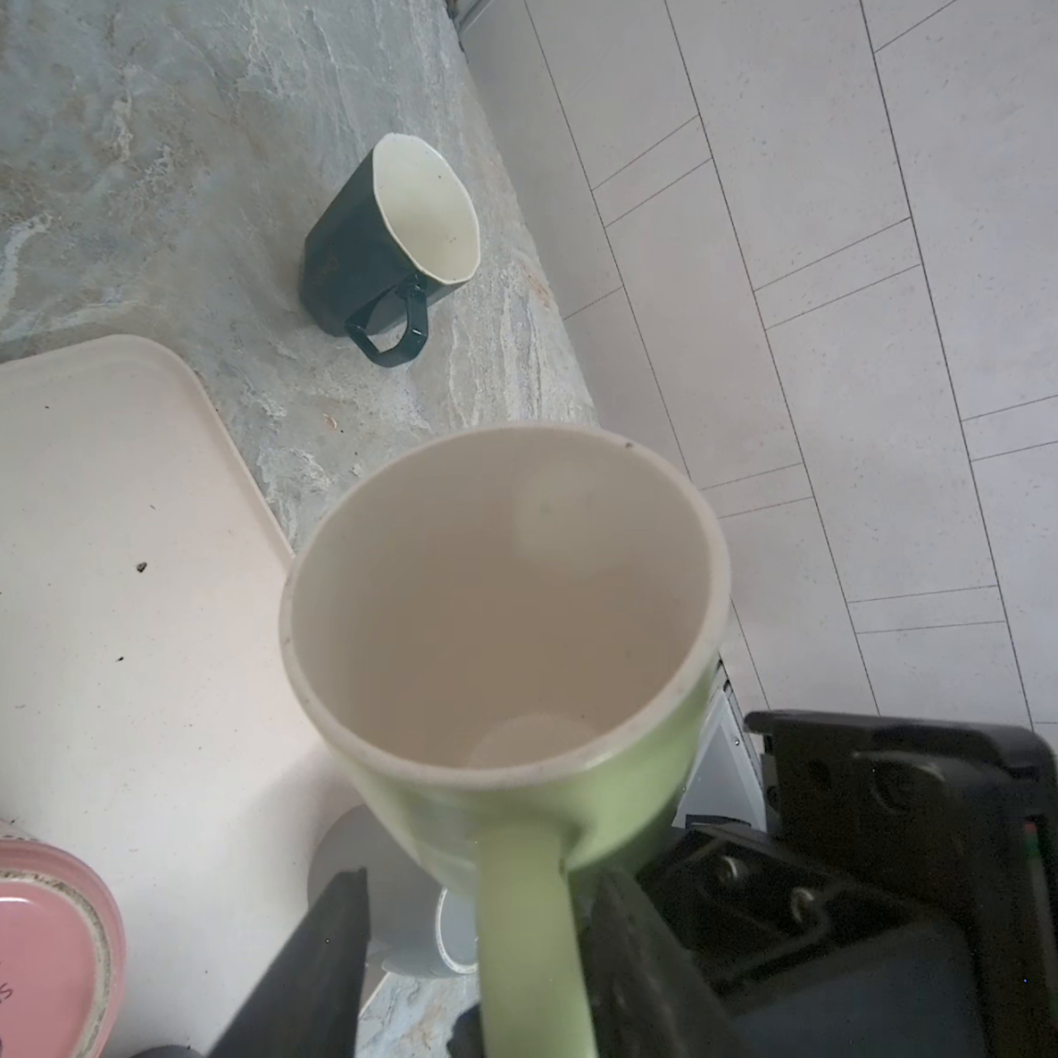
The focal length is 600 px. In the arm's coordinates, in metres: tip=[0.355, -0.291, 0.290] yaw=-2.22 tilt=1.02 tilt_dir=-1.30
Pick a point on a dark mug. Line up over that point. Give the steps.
Dark mug: pixel (395, 241)
Where the gripper would land: (476, 902)
Gap right in the picture: about 0.091 m (as if seen from straight overhead; perspective puts the point's pixel left of the landing spot)
Gap up in the picture: about 0.275 m
Picture right, in the arm's axes = (cos(yaw), sin(yaw)) = (cos(-2.22), sin(-2.22)) = (-0.605, -0.797)
Picture up, in the arm's axes = (-sin(yaw), cos(yaw)) = (0.797, -0.605)
Move = gap right * picture right + gap up * picture up = 0.091 * (-0.605, -0.797) + 0.275 * (0.797, -0.605) = (0.164, -0.239) m
Goal = tip + move = (0.355, -0.291) + (0.164, -0.239) = (0.519, -0.530) m
Distance to move = sqrt(0.164^2 + (-0.239)^2) = 0.290 m
Lined up already (within 0.02 m)? 0.290 >= 0.02, so no
